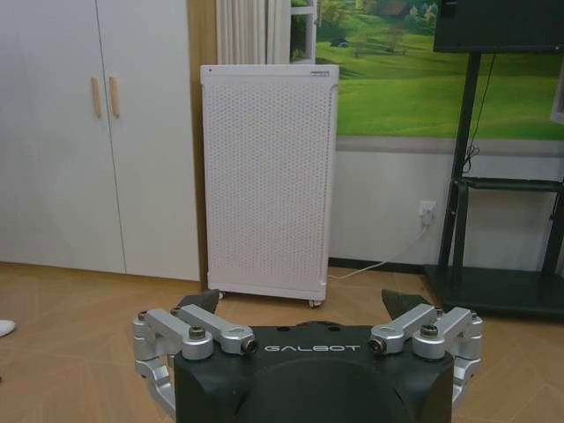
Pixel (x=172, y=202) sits 5.3 feet from the camera.
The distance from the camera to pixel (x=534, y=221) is 6.0 feet.
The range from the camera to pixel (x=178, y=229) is 5.4 feet.
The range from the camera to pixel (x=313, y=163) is 4.7 feet.
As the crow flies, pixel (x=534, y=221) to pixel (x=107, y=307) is 7.2 feet.
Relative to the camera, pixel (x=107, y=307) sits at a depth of 5.2 feet.
